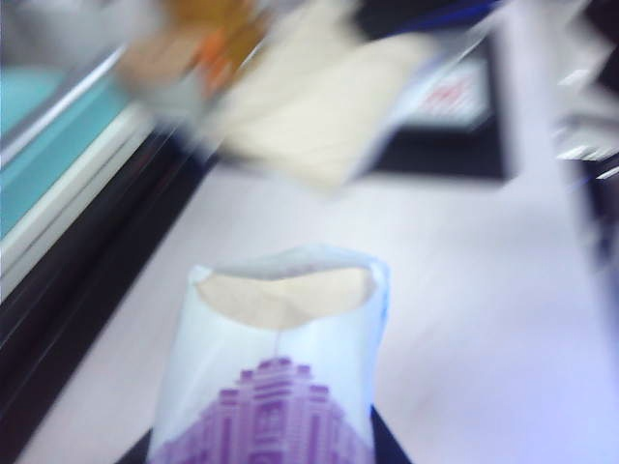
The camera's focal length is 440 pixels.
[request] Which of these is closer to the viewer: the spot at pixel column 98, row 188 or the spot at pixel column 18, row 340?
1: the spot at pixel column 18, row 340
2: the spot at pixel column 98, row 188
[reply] 1
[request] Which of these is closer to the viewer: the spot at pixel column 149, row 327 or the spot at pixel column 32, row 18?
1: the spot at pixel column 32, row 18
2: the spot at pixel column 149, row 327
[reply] 2
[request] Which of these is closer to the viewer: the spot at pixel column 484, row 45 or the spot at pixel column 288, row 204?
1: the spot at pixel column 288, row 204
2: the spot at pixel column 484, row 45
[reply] 1
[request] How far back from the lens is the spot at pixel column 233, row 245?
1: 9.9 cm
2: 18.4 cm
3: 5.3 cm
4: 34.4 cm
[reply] 4
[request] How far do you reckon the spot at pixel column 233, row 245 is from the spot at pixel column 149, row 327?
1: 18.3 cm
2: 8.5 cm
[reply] 2
